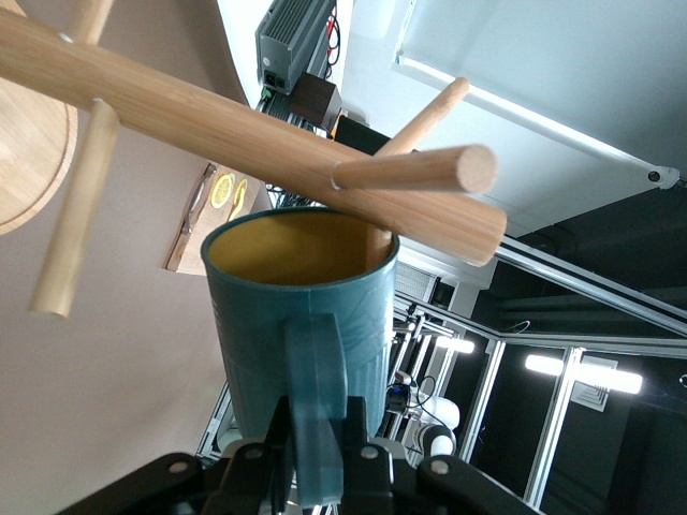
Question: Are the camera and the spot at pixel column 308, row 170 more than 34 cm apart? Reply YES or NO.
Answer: NO

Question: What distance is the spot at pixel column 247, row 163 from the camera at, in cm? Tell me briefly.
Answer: 16 cm from the camera.

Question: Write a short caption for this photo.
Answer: Robot gripper with a mug by a wooden rack

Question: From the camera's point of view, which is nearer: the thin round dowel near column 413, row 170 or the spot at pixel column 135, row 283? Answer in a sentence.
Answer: The thin round dowel near column 413, row 170 is closest.

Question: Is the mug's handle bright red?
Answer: No, the mug's handle is blue-green.

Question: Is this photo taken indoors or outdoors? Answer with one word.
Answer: Indoors

